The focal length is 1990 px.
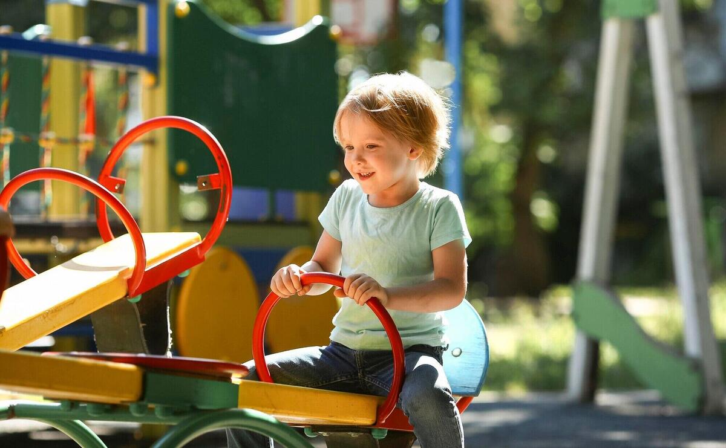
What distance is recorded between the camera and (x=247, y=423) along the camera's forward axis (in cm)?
388

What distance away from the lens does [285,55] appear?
10.1m

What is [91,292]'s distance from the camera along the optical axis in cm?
453

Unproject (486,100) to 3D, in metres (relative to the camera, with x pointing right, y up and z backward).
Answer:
(1.73, 1.73, -27.87)

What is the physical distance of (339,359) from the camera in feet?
15.8

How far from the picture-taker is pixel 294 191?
1020cm

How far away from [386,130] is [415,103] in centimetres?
13

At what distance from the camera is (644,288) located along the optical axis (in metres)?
33.9

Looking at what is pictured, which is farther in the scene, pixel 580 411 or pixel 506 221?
pixel 506 221

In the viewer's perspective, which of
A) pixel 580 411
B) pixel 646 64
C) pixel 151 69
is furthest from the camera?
pixel 646 64

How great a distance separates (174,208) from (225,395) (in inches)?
203

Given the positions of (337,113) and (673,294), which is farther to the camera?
(673,294)

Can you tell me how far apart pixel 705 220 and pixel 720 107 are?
1501 cm

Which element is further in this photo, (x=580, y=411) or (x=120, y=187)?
(x=580, y=411)

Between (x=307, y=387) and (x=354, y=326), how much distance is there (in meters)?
0.29

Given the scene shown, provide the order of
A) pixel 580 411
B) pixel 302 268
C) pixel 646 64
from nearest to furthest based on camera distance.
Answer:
pixel 302 268 → pixel 580 411 → pixel 646 64

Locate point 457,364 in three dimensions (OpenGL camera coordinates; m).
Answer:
(0.24, -0.35, -5.03)

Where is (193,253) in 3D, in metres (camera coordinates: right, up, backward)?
(-0.44, -0.07, -5.14)

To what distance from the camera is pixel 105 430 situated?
999cm

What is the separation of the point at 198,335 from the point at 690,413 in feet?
10.8

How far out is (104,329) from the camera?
17.1 feet

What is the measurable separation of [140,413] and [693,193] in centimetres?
759

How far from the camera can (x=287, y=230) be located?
10.3 metres
